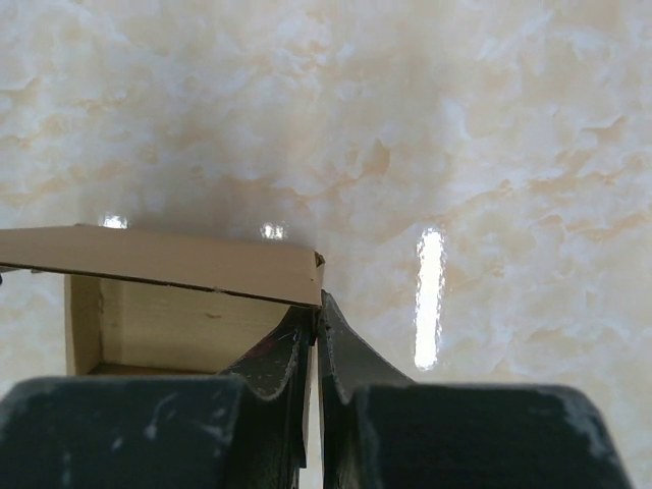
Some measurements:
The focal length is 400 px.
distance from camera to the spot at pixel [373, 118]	236 mm
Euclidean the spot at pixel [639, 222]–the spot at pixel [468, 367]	137 mm
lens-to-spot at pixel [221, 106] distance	235 mm
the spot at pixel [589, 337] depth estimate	244 mm
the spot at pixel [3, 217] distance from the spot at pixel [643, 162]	388 mm
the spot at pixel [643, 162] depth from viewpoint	239 mm
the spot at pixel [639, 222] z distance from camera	241 mm
